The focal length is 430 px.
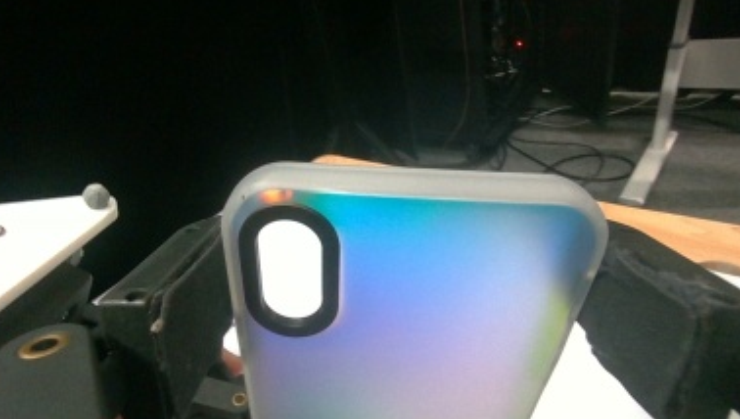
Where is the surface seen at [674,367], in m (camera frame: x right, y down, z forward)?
(0.048, 0.025, 0.068)

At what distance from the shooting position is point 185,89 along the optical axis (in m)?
1.20

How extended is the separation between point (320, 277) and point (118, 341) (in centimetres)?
3.3

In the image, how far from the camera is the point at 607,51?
57.70 inches

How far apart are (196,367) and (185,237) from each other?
0.079ft

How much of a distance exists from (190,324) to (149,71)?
1233mm

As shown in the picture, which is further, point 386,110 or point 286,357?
point 386,110

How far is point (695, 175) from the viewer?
1457mm

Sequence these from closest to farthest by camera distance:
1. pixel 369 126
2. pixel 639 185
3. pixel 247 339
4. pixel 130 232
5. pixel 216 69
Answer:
pixel 247 339 < pixel 130 232 < pixel 216 69 < pixel 639 185 < pixel 369 126

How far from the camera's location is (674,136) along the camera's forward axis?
163.1cm

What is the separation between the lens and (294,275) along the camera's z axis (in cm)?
7.4

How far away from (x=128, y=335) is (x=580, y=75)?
1909mm

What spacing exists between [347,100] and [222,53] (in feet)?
1.63

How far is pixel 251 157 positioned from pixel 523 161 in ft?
3.51

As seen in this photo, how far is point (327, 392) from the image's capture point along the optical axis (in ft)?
0.29

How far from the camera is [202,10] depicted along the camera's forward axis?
47.12 inches

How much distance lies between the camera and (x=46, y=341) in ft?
0.20

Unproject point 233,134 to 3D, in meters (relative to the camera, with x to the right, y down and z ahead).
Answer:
(-0.444, -0.246, 1.377)

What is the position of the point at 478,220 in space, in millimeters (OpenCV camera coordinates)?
(18, 2, 69)

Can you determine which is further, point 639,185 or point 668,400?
point 639,185

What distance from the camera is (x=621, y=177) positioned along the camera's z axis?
1.53 metres

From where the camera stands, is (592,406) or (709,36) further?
(709,36)

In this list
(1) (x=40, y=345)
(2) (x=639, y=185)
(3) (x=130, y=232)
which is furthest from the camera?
(2) (x=639, y=185)
